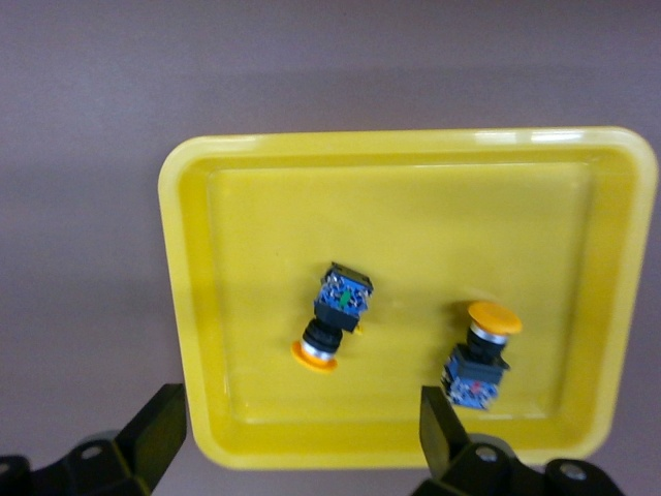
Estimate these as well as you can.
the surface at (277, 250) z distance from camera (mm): 308
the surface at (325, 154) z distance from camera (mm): 263
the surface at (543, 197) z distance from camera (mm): 296
